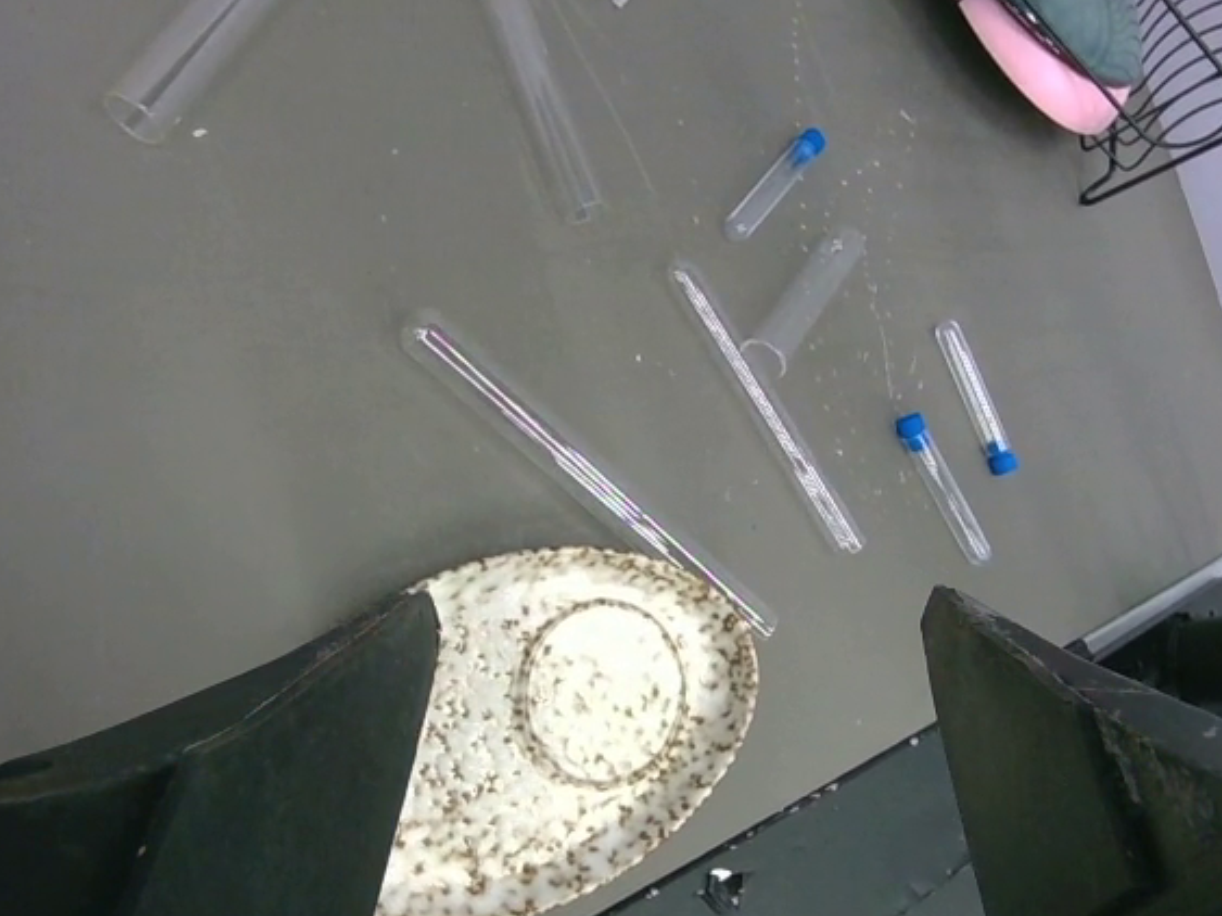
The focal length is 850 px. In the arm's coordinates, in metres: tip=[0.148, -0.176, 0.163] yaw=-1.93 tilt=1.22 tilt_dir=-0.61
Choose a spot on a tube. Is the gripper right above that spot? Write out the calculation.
Tube: at (150, 98)
Going straight down, the gripper lands at: (421, 669)
Offset right in the image ~ -0.102 m
Offset up in the image ~ 0.171 m
Image right, in the arm's axes = (cos(yaw), sin(yaw)) = (cos(-1.93), sin(-1.93)) = (-0.352, -0.936)
Image up, in the arm's axes = (-sin(yaw), cos(yaw)) = (0.936, -0.352)
Move = offset right * image right + offset up * image up = -0.102 * (-0.352, -0.936) + 0.171 * (0.936, -0.352) = (0.196, 0.035) m
New position = tip + move = (0.148, -0.176) + (0.196, 0.035) = (0.344, -0.141) m
Distance to move = sqrt(0.196**2 + 0.035**2) = 0.199 m
Lined up (within 0.02 m)? 0.199 >= 0.02, so no
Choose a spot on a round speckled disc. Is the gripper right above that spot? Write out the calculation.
Round speckled disc: at (595, 680)
Going straight down, the gripper lands at: (421, 669)
Offset right in the image ~ 0.061 m
Offset up in the image ~ -0.001 m
Image right, in the arm's axes = (cos(yaw), sin(yaw)) = (cos(-1.93), sin(-1.93)) = (-0.352, -0.936)
Image up, in the arm's axes = (-sin(yaw), cos(yaw)) = (0.936, -0.352)
Move = offset right * image right + offset up * image up = 0.061 * (-0.352, -0.936) + (-0.001) * (0.936, -0.352) = (-0.022, -0.057) m
New position = tip + move = (0.148, -0.176) + (-0.022, -0.057) = (0.126, -0.233) m
Distance to move = sqrt((-0.022)**2 + (-0.057)**2) = 0.061 m
Lined up (within 0.02 m)? 0.061 >= 0.02, so no
